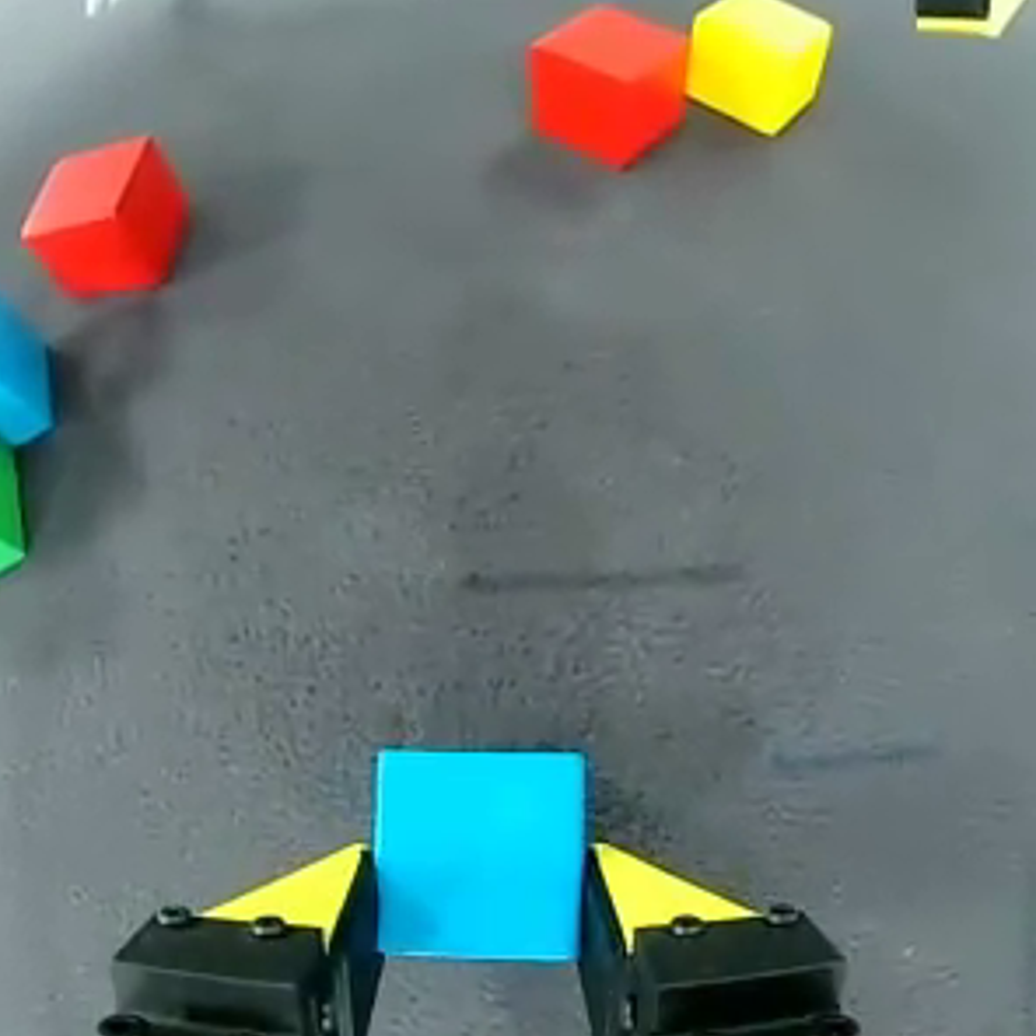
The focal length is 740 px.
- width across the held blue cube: 2.9 cm.
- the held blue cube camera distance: 9.6 cm.
